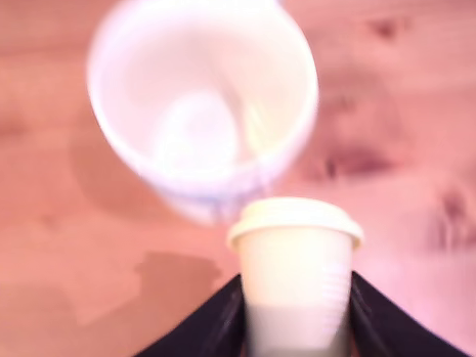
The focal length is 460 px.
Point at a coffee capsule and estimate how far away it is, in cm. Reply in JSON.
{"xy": [296, 282], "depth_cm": 11.0}
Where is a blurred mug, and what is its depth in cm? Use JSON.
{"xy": [201, 89], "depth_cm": 24.7}
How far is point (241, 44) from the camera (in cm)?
20.6
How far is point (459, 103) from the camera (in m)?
0.271
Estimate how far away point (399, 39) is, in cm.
28.1
